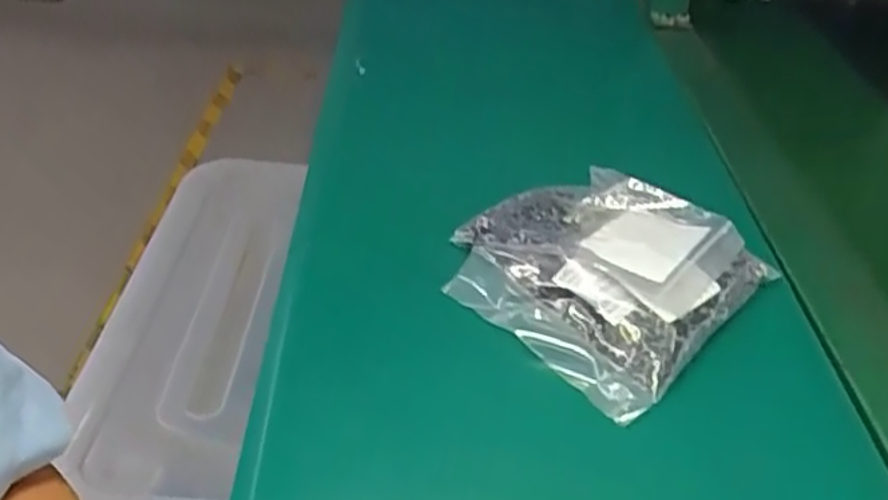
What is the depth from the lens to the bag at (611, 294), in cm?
46.2
